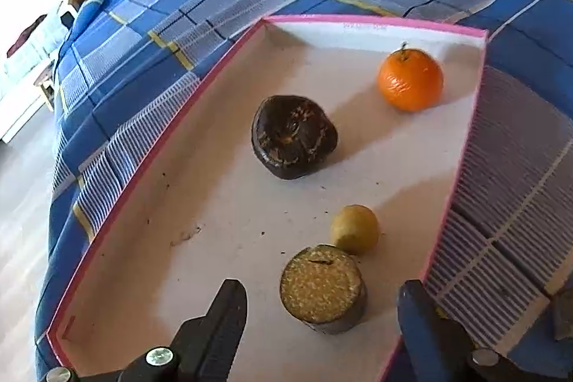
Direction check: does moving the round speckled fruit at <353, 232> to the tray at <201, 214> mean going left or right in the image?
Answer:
Left.
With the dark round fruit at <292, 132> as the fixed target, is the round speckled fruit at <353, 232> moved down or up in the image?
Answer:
Up.
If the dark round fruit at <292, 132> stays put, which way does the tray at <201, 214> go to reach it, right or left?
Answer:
Right.
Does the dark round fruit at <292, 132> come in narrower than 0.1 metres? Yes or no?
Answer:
Yes.
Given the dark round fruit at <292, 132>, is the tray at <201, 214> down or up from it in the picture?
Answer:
Down.
